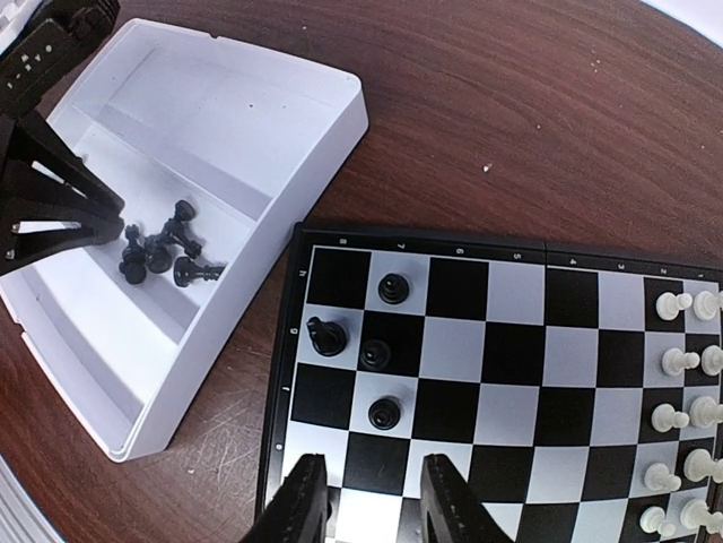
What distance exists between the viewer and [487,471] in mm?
168

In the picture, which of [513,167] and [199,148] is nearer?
[513,167]

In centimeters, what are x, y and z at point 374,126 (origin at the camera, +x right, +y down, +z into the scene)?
(0.5, -9.5, 24.6)

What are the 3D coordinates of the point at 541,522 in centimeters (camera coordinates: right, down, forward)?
(9.1, 13.2, 15.6)

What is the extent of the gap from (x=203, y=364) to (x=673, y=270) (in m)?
0.287

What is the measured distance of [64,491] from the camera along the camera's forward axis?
0.205 meters

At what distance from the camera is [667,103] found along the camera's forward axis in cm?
22.5

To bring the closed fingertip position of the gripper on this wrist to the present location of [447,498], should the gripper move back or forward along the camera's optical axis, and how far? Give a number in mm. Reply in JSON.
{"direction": "back", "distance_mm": 23}

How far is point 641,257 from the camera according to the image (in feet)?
0.606

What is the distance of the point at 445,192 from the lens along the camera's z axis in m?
0.227

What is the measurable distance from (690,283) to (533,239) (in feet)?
0.356

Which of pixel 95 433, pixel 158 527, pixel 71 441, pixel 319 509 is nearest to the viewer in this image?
pixel 319 509

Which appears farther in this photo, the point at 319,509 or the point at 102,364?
the point at 102,364

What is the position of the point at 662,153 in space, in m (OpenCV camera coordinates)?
(0.217, -0.085, 0.215)

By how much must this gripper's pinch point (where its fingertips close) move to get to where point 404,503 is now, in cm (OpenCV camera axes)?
(1.8, 6.5, 7.7)

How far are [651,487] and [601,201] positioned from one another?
0.176 metres

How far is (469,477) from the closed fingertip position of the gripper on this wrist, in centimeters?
10.4

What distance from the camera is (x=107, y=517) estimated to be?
0.646 feet

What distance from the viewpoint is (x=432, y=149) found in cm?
23.6

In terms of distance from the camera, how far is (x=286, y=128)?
0.822 ft

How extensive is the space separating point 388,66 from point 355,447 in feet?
0.835

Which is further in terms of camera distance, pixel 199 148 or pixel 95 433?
pixel 199 148

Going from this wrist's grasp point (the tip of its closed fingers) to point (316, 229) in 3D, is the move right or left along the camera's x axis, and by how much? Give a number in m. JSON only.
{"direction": "left", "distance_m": 0.030}

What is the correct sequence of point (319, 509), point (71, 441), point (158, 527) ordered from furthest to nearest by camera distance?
point (71, 441) → point (158, 527) → point (319, 509)

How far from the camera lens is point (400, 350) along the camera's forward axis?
190mm

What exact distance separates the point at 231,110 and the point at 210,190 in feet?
0.226

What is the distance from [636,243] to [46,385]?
17.81 inches
